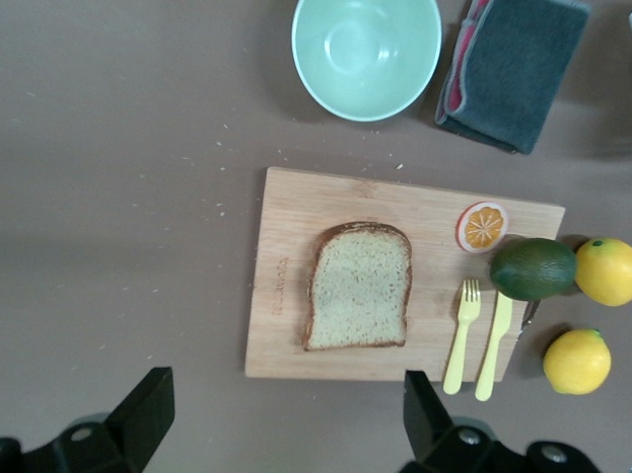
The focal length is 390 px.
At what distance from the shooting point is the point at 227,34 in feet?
1.107

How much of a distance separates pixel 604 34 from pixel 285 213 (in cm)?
36.2

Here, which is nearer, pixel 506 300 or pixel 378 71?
pixel 378 71

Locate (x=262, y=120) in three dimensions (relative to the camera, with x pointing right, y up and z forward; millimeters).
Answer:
(-50, 109, 365)

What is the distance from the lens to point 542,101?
14.98 inches

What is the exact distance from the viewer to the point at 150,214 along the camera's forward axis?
379 mm

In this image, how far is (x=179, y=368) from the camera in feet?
1.450

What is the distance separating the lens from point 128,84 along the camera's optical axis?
0.339 meters

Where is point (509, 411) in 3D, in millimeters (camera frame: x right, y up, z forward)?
(271, -245, 542)

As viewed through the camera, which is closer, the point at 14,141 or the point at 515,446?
the point at 14,141

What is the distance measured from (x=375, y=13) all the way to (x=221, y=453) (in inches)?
20.47

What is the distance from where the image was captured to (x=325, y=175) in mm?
379

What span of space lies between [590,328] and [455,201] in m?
0.258

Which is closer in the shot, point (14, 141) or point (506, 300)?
point (14, 141)

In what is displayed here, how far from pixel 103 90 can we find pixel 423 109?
0.960 feet

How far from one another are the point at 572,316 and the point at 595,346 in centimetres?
4.7

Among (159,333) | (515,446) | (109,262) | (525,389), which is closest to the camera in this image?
(109,262)

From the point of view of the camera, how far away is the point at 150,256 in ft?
1.292

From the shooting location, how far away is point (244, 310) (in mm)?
431

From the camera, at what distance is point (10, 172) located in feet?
1.146

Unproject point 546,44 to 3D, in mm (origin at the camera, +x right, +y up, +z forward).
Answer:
(215, 180, 361)

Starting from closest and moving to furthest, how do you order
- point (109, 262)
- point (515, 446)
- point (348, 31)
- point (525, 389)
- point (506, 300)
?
1. point (348, 31)
2. point (109, 262)
3. point (506, 300)
4. point (525, 389)
5. point (515, 446)

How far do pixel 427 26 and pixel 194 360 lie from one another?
1.326 ft
